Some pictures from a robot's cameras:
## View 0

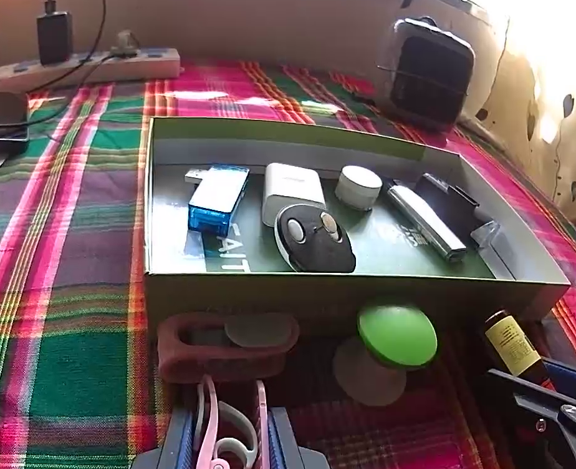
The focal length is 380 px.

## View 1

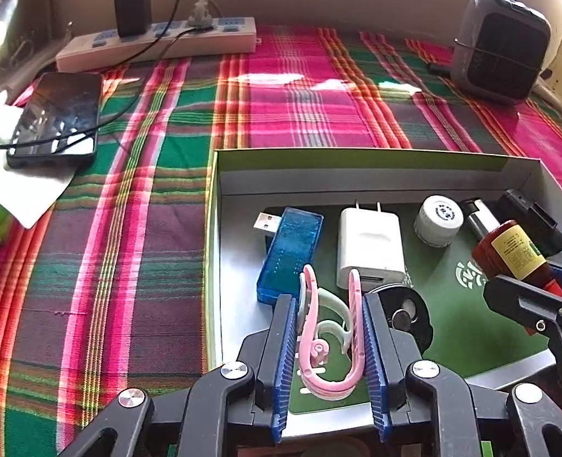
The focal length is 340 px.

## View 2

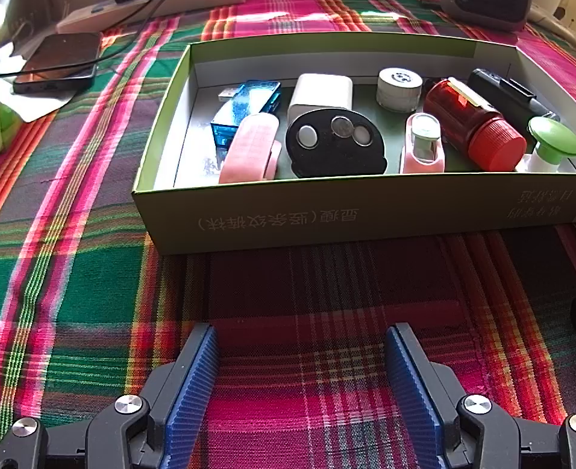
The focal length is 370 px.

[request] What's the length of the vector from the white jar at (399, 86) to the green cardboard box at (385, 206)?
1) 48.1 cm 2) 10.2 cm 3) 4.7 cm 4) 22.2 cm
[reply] 2) 10.2 cm
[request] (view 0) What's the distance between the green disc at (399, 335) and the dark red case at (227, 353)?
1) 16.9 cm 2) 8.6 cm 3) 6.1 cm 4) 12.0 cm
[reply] 3) 6.1 cm
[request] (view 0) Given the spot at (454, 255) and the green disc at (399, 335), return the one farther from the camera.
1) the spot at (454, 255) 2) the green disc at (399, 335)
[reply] 1) the spot at (454, 255)
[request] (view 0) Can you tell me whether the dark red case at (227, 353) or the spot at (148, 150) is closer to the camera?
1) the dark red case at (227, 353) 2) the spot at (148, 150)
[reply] 1) the dark red case at (227, 353)
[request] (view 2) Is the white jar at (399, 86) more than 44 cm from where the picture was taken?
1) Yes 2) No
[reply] 2) No
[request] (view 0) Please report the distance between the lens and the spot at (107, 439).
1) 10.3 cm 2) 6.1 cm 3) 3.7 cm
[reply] 1) 10.3 cm
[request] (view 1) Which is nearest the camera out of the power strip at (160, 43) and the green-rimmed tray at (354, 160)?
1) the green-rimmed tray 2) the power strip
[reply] 1) the green-rimmed tray
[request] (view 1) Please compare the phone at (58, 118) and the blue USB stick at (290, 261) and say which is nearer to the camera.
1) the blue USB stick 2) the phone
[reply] 1) the blue USB stick
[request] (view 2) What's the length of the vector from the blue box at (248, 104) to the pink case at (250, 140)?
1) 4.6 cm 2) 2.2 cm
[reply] 1) 4.6 cm
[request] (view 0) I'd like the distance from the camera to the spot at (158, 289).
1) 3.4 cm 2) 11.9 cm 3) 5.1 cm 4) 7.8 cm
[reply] 2) 11.9 cm
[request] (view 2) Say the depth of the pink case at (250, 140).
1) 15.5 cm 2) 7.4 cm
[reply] 1) 15.5 cm
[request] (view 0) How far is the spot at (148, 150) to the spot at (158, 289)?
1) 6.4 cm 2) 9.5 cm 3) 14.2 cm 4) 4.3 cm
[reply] 2) 9.5 cm
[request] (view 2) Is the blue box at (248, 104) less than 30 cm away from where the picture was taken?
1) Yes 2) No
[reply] 1) Yes
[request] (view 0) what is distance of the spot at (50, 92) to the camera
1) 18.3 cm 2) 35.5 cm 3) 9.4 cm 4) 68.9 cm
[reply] 2) 35.5 cm
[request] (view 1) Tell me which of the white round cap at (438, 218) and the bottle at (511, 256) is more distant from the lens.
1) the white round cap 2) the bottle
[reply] 1) the white round cap
